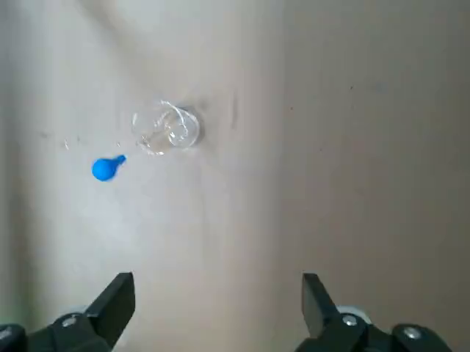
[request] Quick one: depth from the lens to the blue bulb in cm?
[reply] 40.4 cm
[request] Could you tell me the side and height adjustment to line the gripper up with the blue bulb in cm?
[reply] Left: 17.9 cm, then up: 3.8 cm
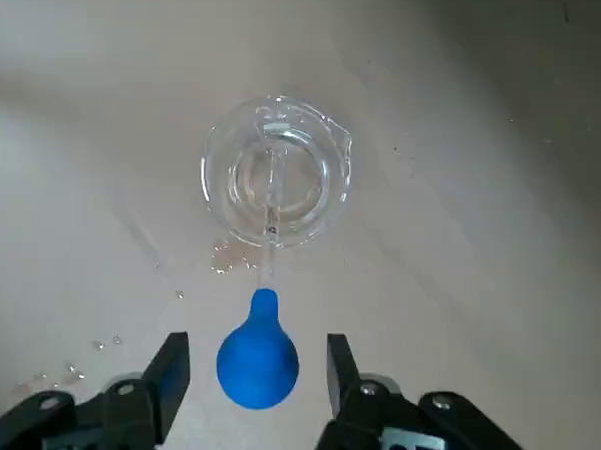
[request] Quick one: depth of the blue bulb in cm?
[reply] 14.9 cm
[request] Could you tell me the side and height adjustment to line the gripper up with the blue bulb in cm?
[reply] Left: 0.0 cm, then down: 0.4 cm
